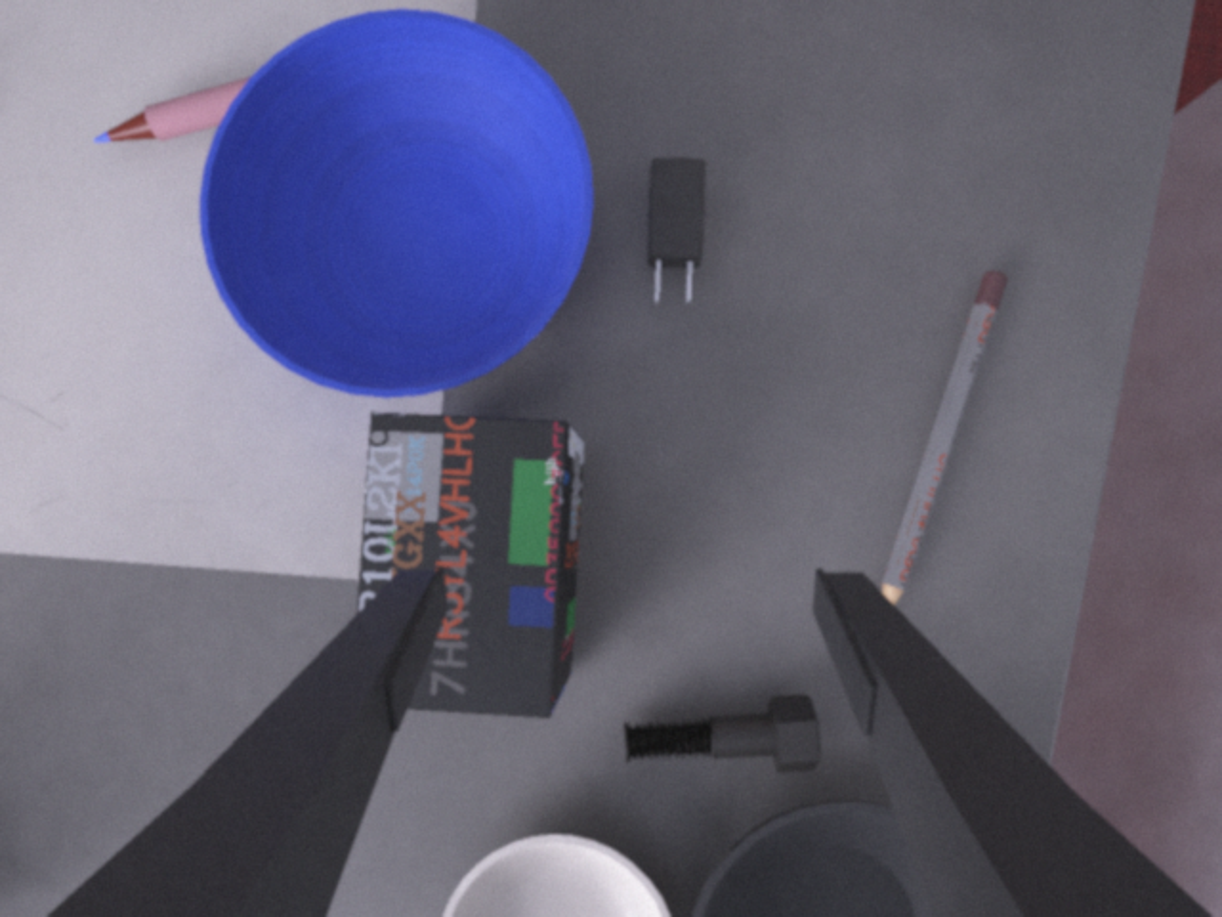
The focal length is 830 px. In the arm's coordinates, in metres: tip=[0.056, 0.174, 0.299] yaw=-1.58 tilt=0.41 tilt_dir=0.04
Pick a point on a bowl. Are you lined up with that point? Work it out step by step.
Bowl: pixel (396, 203)
Where the gripper would land: (639, 547)
Error right in the image ≈ -0.101 m
Error up in the image ≈ 0.143 m
Image right, in the arm's axes = (cos(yaw), sin(yaw)) = (cos(-1.58), sin(-1.58)) = (-0.009, -1.000)
Image up, in the arm's axes = (-sin(yaw), cos(yaw)) = (1.000, -0.009)
Move = error right × image right + error up × image up = -0.101 × (-0.009, -1.000) + 0.143 × (1.000, -0.009) = (0.144, 0.100) m
Goal = tip + move = (0.056, 0.174) + (0.144, 0.100) = (0.200, 0.274) m
Length of the move = √(0.144² + 0.100²) = 0.175 m
Lined up (within 0.02 m)? 0.175 ≥ 0.02, so no
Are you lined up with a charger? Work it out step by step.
Charger: pixel (676, 216)
Where the gripper would land: (639, 547)
Error right in the image ≈ 0.016 m
Error up in the image ≈ 0.131 m
Image right, in the arm's axes = (cos(yaw), sin(yaw)) = (cos(-1.58), sin(-1.58)) = (-0.009, -1.000)
Image up, in the arm's axes = (-sin(yaw), cos(yaw)) = (1.000, -0.009)
Move = error right × image right + error up × image up = 0.016 × (-0.009, -1.000) + 0.131 × (1.000, -0.009) = (0.131, -0.017) m
Goal = tip + move = (0.056, 0.174) + (0.131, -0.017) = (0.187, 0.157) m
Length of the move = √(0.131² + (-0.017)²) = 0.132 m
Lined up (within 0.02 m)? 0.132 ≥ 0.02, so no
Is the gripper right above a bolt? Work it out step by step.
Bolt: pixel (737, 736)
Where the gripper would land: (639, 547)
Error right in the image ≈ 0.038 m
Error up in the image ≈ -0.070 m
Image right, in the arm's axes = (cos(yaw), sin(yaw)) = (cos(-1.58), sin(-1.58)) = (-0.009, -1.000)
Image up, in the arm's axes = (-sin(yaw), cos(yaw)) = (1.000, -0.009)
Move = error right × image right + error up × image up = 0.038 × (-0.009, -1.000) + (-0.070) × (1.000, -0.009) = (-0.070, -0.037) m
Goal = tip + move = (0.056, 0.174) + (-0.070, -0.037) = (-0.014, 0.137) m
Length of the move = √((-0.070)² + (-0.037)²) = 0.079 m
Lined up (within 0.02 m)? 0.079 ≥ 0.02, so no
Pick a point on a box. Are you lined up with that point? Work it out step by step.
Box: pixel (487, 549)
Where the gripper would land: (639, 547)
Error right in the image ≈ -0.047 m
Error up in the image ≈ 0.002 m
Image right, in the arm's axes = (cos(yaw), sin(yaw)) = (cos(-1.58), sin(-1.58)) = (-0.009, -1.000)
Image up, in the arm's axes = (-sin(yaw), cos(yaw)) = (1.000, -0.009)
Move = error right × image right + error up × image up = -0.047 × (-0.009, -1.000) + 0.002 × (1.000, -0.009) = (0.002, 0.047) m
Goal = tip + move = (0.056, 0.174) + (0.002, 0.047) = (0.058, 0.221) m
Length of the move = √(0.002² + 0.047²) = 0.047 m
Lined up (within 0.02 m)? 0.047 ≥ 0.02, so no
